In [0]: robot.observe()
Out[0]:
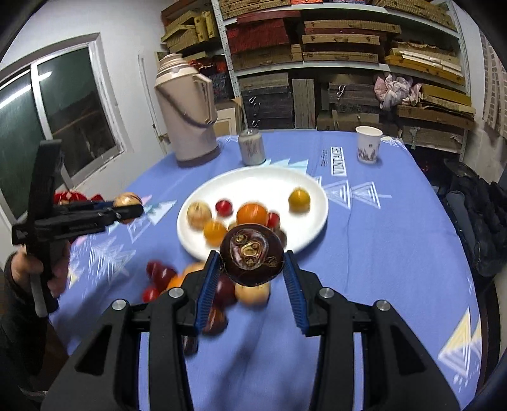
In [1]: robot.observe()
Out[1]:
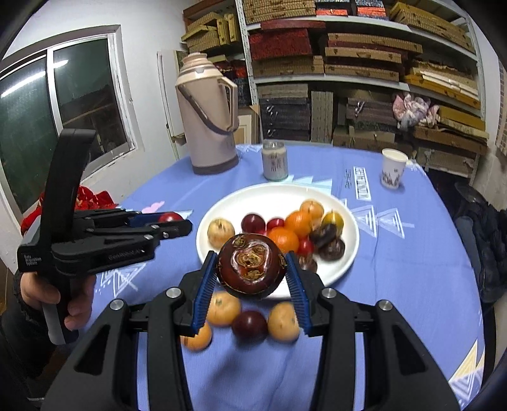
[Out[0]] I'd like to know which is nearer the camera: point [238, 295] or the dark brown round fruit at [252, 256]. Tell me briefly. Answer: The dark brown round fruit at [252, 256], it seems.
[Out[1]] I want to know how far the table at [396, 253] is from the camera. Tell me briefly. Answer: I'd say 24.7 centimeters.
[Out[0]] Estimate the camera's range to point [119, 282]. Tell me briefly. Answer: Its depth is about 27.3 centimeters.
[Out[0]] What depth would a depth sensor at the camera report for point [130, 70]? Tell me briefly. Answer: Roughly 105.6 centimeters.
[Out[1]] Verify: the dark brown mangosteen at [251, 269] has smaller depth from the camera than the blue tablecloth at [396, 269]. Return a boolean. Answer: True
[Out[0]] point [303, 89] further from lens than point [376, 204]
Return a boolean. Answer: True
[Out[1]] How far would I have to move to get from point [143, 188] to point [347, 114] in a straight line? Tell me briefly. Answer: Approximately 130.1 centimeters.
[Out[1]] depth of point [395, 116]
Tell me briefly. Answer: It's 92.4 centimeters away.
